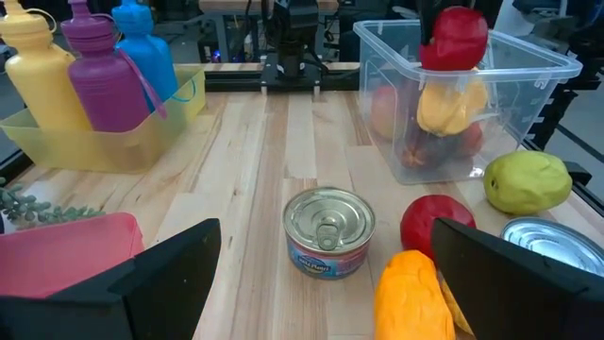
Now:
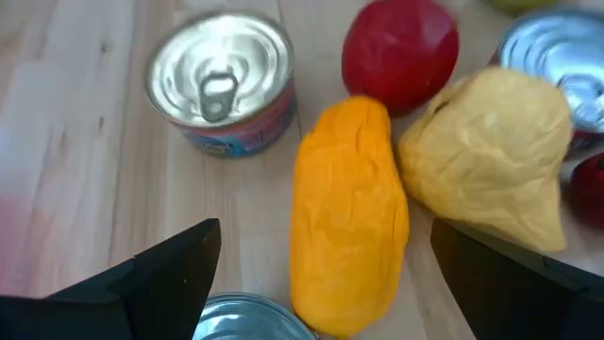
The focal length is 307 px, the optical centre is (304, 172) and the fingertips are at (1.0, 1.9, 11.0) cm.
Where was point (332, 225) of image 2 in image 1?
[409, 324]
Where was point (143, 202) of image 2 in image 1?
[258, 298]
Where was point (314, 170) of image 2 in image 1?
[394, 289]
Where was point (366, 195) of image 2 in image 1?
[428, 308]
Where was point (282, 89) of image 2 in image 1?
[368, 239]
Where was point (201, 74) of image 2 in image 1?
[317, 221]
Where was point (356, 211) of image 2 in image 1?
[422, 317]
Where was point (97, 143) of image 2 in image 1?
[227, 252]
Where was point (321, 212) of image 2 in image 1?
[401, 316]
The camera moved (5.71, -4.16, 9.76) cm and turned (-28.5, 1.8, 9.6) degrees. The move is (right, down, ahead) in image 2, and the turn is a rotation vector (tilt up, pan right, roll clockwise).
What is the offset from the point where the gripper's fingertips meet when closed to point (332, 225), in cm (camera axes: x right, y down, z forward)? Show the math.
In image 1: (409, 324)
Lens distortion: small
Corrected for the turn = (409, 324) rotated by (28.5, -1.8, -9.6) degrees = (398, 144)
Shift in y = 144 - 225 = -81 px
Pixels from centre = 144 - 172 = -28 px
Depth = (focal length × move down - pixels from centre × move ahead) / shift = (307 × (-4.16) - (-28) × 9.76) / (-81) = (-1277.12 - (-273.28)) / (-81) = -1003.84 / (-81) = 12.4 cm
Right of the camera = (x - centre x) × depth / focal length = (332 - 304) × 12.4 / 307 = 1.1 cm
Down from the camera = (y - centre y) × depth / focal length = (225 - 172) × 12.4 / 307 = 2.1 cm
Offset = (right, down, depth) - fingertips = (1.1, 2.1, 12.4) - (1.0, 1.9, 11.0) = (0.1, 0.2, 1.4) cm
Between the fingers? maybe
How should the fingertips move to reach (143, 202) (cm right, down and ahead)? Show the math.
In image 1: (258, 298)
Lens distortion: small
Corrected for the turn = (258, 298) rotated by (28.5, -1.8, -9.6) degrees = (260, 146)
Shift in x = 260 - 143 = 117 px
Pixels from centre = 260 - 304 = -44 px
Depth = (focal length × move right - pixels from centre × move ahead) / shift = (307 × 5.71 - (-44) × 9.76) / 117 = (1752.97 - (-429.44)) / 117 = 2182.41 / 117 = 18.7 cm
Right of the camera = (x - centre x) × depth / focal length = (143 - 304) × 18.7 / 307 = -9.8 cm
Down from the camera = (y - centre y) × depth / focal length = (202 - 172) × 18.7 / 307 = 1.8 cm
Offset = (right, down, depth) - fingertips = (-9.8, 1.8, 18.7) - (1.0, 1.9, 11.0) = (-10.8, -0.1, 7.7) cm
Between the fingers? no
